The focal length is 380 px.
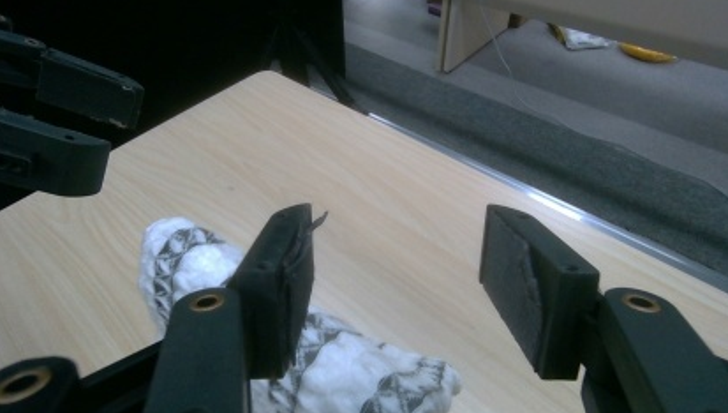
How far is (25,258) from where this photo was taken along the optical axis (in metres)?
0.401

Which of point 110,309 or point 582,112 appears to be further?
point 582,112

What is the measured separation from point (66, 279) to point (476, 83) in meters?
1.624

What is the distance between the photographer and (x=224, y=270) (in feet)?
0.493

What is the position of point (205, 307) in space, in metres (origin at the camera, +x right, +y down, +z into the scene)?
(-0.025, 0.016, 0.060)

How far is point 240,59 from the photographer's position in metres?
1.378

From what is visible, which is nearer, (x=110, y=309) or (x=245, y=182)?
(x=110, y=309)

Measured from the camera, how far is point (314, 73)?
165.8 cm

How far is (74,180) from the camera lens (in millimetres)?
133

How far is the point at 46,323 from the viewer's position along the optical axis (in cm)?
35.2

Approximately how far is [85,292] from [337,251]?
9.84 inches

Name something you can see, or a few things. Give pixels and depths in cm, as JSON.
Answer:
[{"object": "cloth", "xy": [342, 366], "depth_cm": 12.4}]

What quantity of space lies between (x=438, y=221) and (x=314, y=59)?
4.134ft

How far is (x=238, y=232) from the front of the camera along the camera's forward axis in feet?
1.349

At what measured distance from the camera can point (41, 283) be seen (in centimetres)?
38.1

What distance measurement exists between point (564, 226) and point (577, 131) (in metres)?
1.228

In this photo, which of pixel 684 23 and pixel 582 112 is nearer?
pixel 684 23

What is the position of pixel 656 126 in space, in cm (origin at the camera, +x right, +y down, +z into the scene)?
(109.3, -30.0, 142.4)
